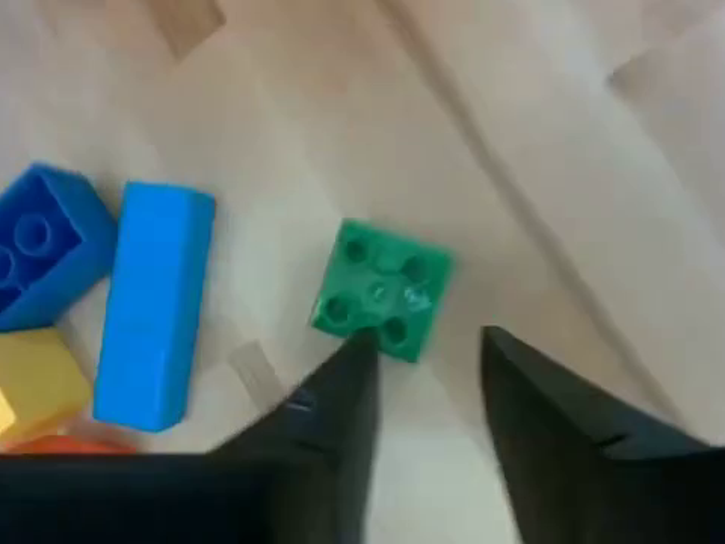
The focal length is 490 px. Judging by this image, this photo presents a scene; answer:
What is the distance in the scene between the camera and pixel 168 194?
15.3cm

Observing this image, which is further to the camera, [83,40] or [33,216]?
[83,40]

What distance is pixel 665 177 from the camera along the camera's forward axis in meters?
0.13

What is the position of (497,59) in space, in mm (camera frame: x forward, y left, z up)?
(145, -41, 64)

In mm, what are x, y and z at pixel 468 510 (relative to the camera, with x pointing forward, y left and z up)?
(144, -32, -71)

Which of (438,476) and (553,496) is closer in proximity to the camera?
(553,496)

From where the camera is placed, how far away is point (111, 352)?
0.16 m

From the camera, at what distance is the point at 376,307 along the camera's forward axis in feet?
0.44

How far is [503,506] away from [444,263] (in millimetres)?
74

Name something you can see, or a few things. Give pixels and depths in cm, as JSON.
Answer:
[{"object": "small green block", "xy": [384, 292], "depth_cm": 13.4}, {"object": "blue bar", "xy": [154, 302], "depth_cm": 15.4}]

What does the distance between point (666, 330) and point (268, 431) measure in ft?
0.39

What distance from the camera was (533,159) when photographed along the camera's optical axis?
0.466 ft

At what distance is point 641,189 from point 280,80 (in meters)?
0.12

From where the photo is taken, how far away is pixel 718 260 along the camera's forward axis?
12.9 centimetres

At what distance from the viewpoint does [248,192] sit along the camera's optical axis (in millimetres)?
164

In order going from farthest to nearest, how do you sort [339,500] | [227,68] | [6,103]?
[6,103] → [227,68] → [339,500]

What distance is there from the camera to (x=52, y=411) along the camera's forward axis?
0.15m

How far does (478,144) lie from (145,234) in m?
0.10
